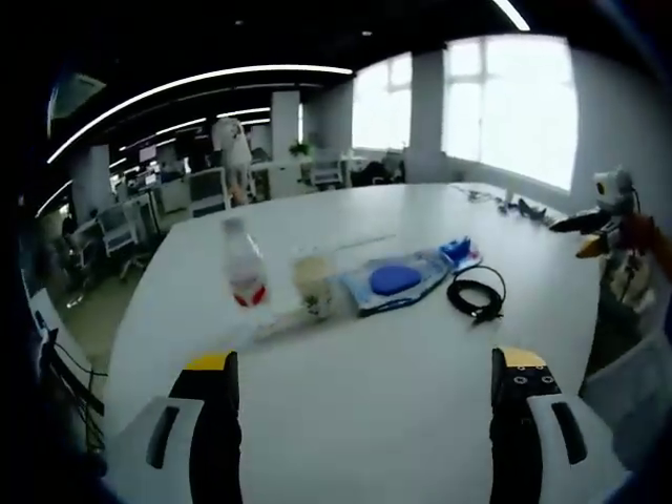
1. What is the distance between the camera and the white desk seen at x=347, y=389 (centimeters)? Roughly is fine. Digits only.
23
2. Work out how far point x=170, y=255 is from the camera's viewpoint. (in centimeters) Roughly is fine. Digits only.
50
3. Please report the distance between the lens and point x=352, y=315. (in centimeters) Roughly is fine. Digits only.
34
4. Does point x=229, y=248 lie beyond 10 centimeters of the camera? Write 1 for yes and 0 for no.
1
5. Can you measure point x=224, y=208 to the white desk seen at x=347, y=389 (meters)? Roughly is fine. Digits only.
2.27
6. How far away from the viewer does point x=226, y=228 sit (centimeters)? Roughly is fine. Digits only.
22
